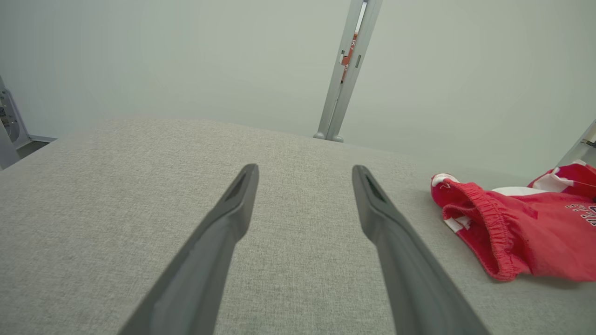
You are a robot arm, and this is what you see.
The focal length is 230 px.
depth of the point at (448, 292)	55 mm.
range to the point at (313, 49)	637 mm.
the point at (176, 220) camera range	217 mm.
